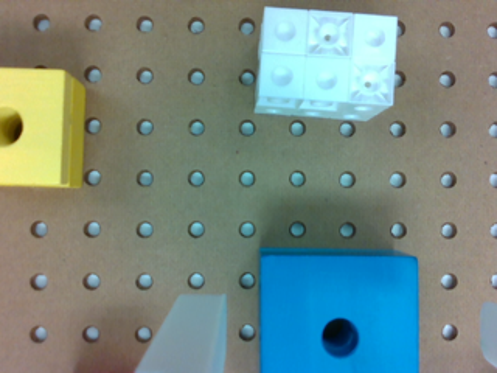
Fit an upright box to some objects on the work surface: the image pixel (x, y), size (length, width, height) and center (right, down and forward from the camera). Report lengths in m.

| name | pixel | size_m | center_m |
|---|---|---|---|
| white block | [347, 111] | [0.020, 0.003, 0.031] | [0.050, -0.034, 0.226] |
| white block | [320, 109] | [0.019, 0.003, 0.030] | [0.033, -0.036, 0.226] |
| white block | [277, 106] | [0.020, 0.003, 0.031] | [0.014, -0.037, 0.225] |

